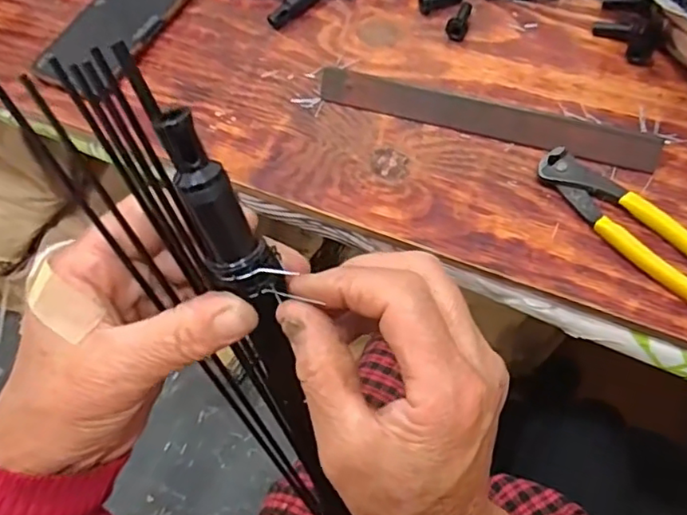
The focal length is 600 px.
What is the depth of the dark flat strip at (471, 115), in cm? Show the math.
Edge pixels: (321, 84), (659, 156)
Actual size ≈ 26.7 cm
Size in pixels = √((659 − 321)² + (156 − 84)²) = 346 px
Distance = focal length × actual size ÷ size in pixels = 600 × 26.7 ÷ 346 = 46.3 cm
